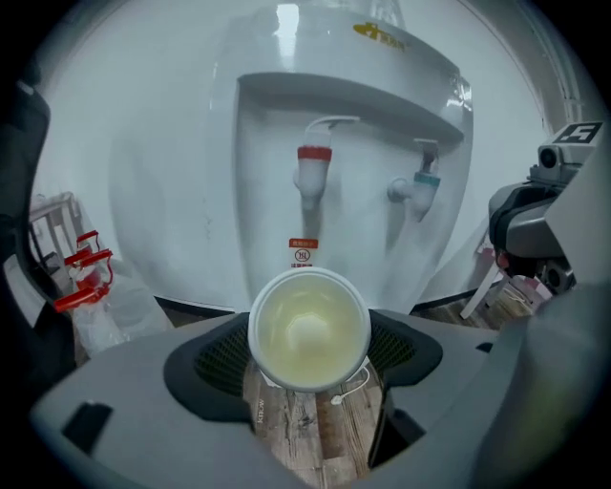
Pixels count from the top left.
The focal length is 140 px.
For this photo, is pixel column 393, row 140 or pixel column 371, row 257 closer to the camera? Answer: pixel column 393, row 140
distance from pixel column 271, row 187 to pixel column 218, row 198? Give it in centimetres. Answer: 5.0 cm
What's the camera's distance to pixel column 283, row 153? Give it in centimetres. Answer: 11.2 cm
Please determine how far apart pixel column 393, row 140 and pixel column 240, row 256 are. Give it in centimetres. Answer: 19.2 cm
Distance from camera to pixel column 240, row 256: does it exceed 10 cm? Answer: yep
